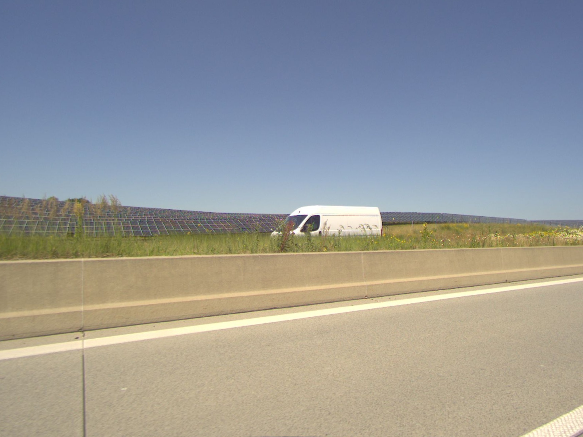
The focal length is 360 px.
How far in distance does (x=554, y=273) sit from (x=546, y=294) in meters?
4.27

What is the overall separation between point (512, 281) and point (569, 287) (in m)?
1.17

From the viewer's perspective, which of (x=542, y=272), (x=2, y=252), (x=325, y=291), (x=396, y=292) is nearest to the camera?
(x=2, y=252)

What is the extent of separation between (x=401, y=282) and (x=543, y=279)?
4767 millimetres

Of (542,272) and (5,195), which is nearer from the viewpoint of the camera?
(5,195)

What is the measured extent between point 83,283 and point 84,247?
570 millimetres

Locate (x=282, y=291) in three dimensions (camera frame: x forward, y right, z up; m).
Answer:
(6.28, -0.15, -1.23)

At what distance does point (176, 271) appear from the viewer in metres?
5.48

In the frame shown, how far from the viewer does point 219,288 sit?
19.0ft

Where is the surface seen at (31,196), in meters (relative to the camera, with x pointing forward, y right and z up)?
(4.82, -3.49, 0.28)

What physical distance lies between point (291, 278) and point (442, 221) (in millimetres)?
46936

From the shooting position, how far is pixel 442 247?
875cm

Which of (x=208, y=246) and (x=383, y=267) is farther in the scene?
(x=383, y=267)

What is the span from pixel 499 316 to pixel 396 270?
7.70 ft

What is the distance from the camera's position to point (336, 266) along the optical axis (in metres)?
7.01

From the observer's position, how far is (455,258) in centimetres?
893

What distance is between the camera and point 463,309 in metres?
6.06

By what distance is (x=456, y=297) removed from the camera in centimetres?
710

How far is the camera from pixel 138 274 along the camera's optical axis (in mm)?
5192

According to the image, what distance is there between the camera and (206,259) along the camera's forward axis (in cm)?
569

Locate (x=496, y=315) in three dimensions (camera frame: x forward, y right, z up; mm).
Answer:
(5793, 3308, -1514)

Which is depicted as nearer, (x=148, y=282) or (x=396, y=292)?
(x=148, y=282)

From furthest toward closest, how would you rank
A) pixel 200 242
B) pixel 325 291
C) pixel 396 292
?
pixel 200 242 > pixel 396 292 > pixel 325 291
